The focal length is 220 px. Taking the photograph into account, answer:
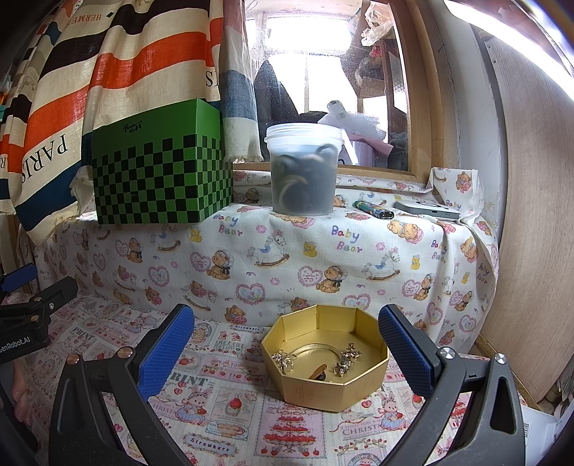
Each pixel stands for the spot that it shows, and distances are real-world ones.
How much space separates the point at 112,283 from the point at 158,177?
0.212 m

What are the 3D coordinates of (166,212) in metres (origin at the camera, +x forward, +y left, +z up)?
(0.214, 0.132, 0.033)

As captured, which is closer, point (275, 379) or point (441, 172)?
point (275, 379)

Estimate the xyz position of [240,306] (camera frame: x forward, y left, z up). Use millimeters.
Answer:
(268, 60, -83)

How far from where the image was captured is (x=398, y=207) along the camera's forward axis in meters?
0.297

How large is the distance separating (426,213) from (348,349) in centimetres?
20.3

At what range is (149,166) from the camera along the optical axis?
19.6cm

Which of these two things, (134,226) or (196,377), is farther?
(134,226)

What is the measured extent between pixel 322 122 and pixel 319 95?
14.0 centimetres

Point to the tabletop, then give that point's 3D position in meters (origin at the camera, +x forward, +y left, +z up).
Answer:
(230, 412), at (0.144, 0.049, -0.148)

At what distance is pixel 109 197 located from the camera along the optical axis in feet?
0.686

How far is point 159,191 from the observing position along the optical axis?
206mm

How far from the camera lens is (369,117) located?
366mm

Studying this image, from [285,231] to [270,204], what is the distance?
109mm

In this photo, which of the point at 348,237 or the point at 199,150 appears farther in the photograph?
the point at 348,237

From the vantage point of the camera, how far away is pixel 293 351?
0.225 metres

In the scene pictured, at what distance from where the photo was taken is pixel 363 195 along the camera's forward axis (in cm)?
32.3

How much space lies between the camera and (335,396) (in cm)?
14.0
